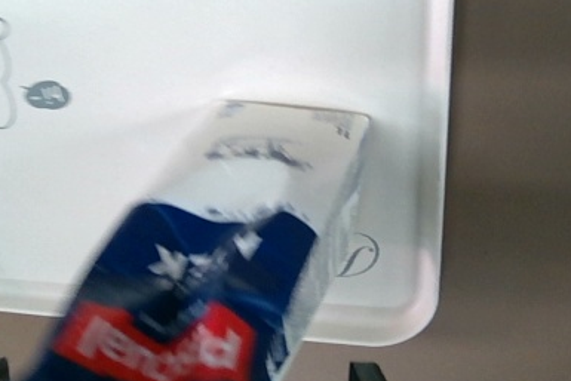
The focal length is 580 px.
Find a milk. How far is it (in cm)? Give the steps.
Position in the image: (205, 300)
Edge pixels: (83, 277), (295, 351)
Size in pixels = √((295 - 83)² + (351 - 277)²) = 225 px
True size ≈ 5.7 cm
Distance = focal length · true size / size in pixels = 580 · 5.7 / 225 = 14.7 cm
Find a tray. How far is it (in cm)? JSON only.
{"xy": [190, 33], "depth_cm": 27.5}
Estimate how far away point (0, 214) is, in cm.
35.7
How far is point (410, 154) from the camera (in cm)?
26.8
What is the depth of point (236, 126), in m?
0.245
